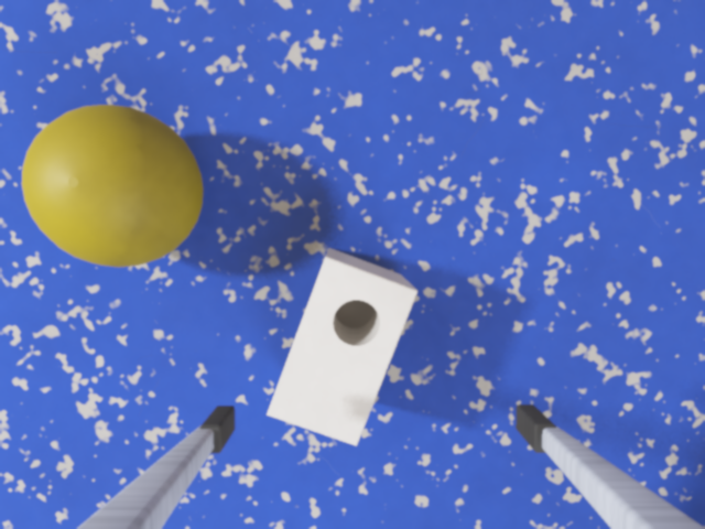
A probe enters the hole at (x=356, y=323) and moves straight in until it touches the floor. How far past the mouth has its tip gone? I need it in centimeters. 3.0
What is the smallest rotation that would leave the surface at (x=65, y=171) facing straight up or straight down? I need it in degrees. 9
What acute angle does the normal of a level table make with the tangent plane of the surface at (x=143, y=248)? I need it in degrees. 28
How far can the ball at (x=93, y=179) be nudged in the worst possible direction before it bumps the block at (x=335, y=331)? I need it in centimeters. 5.8
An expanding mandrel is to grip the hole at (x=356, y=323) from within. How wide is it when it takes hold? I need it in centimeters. 1.9
